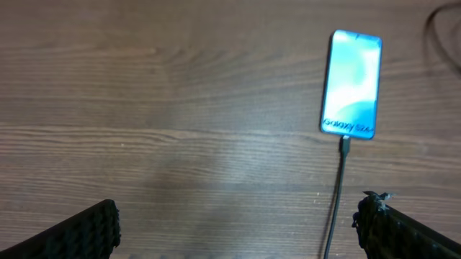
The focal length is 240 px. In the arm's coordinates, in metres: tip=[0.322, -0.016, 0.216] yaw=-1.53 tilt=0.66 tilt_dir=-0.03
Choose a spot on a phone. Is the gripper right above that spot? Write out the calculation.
Phone: pixel (349, 108)
Where the gripper would land: (221, 188)
Offset right in the image ≈ 0.181 m
Offset up in the image ≈ 0.112 m
Image right, in the arm's axes = (cos(yaw), sin(yaw)) = (cos(-1.53), sin(-1.53)) = (0.041, -0.999)
Image up, in the arm's axes = (-sin(yaw), cos(yaw)) = (0.999, 0.041)
Move = offset right × image right + offset up × image up = 0.181 × (0.041, -0.999) + 0.112 × (0.999, 0.041) = (0.119, -0.176) m
New position = tip + move = (0.322, -0.016) + (0.119, -0.176) = (0.441, -0.192) m
Distance to move = √(0.119² + (-0.176)²) = 0.212 m
Lined up (within 0.02 m)? 0.212 ≥ 0.02, so no
